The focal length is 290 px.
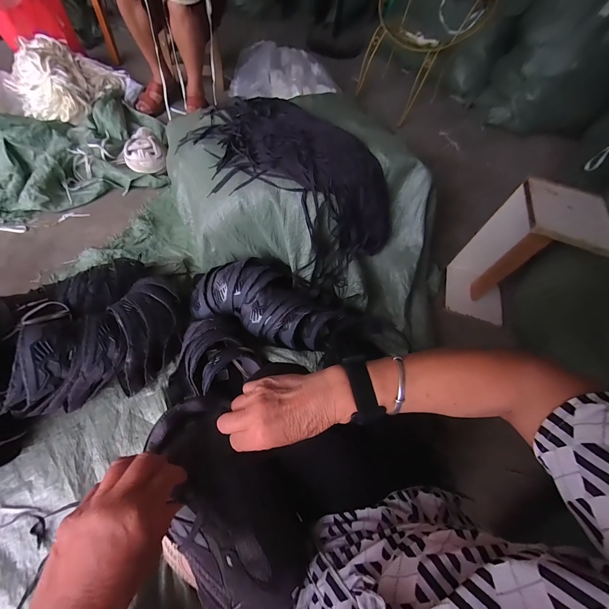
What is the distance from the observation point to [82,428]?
2.273ft

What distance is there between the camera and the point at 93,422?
0.703 metres

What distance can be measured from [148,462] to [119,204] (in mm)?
1111

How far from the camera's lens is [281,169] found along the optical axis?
0.752 metres

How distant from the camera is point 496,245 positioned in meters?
0.940

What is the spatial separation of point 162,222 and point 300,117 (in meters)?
0.593

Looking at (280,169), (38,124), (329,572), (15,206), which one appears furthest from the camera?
(38,124)

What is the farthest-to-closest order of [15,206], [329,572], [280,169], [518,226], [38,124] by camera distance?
[38,124] → [15,206] → [518,226] → [280,169] → [329,572]

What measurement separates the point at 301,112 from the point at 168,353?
0.784m

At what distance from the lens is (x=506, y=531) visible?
0.706 metres

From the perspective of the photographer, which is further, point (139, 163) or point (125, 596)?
point (139, 163)

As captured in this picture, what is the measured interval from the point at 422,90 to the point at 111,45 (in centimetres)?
175.1

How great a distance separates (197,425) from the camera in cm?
32.0

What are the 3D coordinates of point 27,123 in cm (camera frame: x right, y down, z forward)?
(-110.8, -72.5, 114.2)

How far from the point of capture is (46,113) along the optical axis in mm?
1211

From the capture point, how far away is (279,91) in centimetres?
137.9

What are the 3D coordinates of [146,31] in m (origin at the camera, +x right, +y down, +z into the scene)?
(-0.632, -1.089, 1.137)

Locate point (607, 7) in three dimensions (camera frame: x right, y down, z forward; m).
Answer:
(1.413, -1.386, 1.330)

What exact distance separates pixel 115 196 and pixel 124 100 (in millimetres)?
626

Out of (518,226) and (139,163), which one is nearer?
(518,226)

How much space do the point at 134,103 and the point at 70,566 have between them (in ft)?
5.759

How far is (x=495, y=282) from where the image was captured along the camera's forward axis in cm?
117.5

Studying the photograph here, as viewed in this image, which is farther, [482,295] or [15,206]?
[482,295]
